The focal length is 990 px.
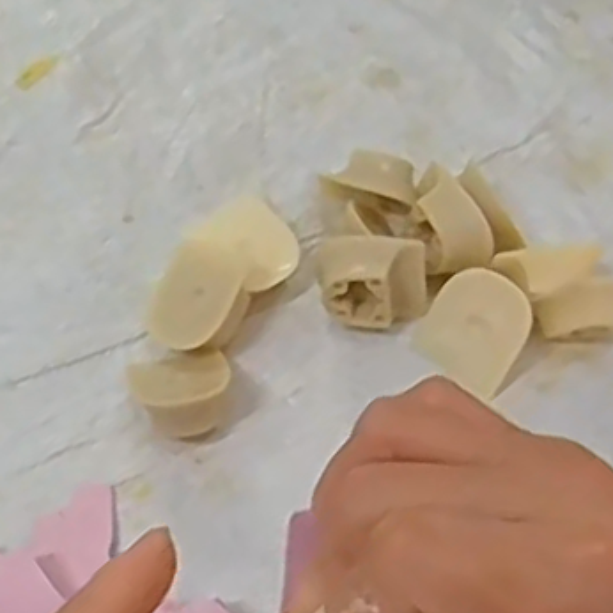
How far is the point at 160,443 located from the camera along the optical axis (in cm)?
41.6

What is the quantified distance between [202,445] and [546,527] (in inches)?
9.25

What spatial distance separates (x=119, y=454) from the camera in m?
0.412

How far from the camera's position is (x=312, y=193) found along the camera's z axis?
48.6cm

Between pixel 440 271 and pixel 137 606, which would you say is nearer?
pixel 137 606

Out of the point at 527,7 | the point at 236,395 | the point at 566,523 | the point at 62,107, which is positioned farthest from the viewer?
the point at 527,7

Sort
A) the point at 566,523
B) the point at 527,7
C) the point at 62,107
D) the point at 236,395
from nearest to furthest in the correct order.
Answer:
the point at 566,523
the point at 236,395
the point at 62,107
the point at 527,7

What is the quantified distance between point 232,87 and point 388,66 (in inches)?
3.29

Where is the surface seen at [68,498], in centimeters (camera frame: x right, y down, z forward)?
(-9.8, 7.9, 39.9)

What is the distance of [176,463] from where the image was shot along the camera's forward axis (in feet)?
1.358

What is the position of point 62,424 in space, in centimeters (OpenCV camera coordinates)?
(-10.4, 5.0, 41.6)

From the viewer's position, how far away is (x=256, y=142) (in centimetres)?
49.7

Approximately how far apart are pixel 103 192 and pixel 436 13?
21.8 cm

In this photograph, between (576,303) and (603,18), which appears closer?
(576,303)

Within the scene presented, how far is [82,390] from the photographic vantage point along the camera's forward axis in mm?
424

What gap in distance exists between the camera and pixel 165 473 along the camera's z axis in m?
0.410

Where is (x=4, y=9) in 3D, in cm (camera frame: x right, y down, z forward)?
(-16.4, -16.1, 52.9)

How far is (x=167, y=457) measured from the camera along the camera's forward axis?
41.4cm

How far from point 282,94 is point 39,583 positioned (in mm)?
276

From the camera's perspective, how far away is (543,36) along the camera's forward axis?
1.803 feet

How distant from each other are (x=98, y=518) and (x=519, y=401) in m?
0.185

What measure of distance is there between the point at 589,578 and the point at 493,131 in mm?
350

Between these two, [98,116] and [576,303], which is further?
[98,116]
